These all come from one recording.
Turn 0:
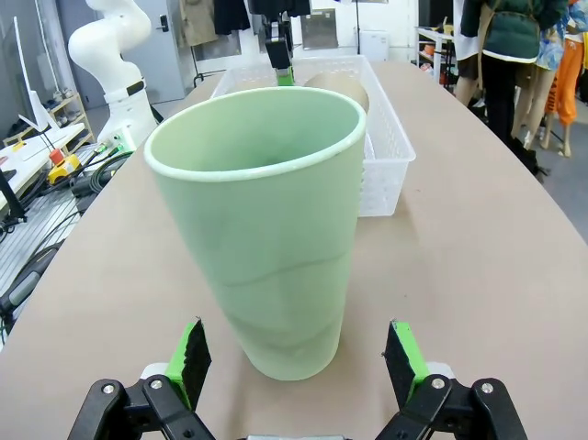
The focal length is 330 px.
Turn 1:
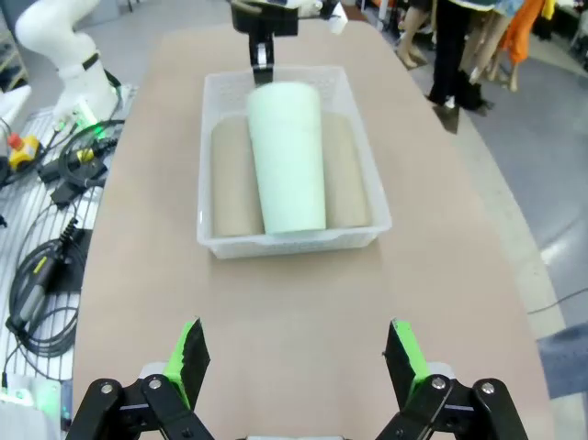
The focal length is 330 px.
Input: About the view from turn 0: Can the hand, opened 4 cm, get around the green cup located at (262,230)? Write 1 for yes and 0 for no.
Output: 0
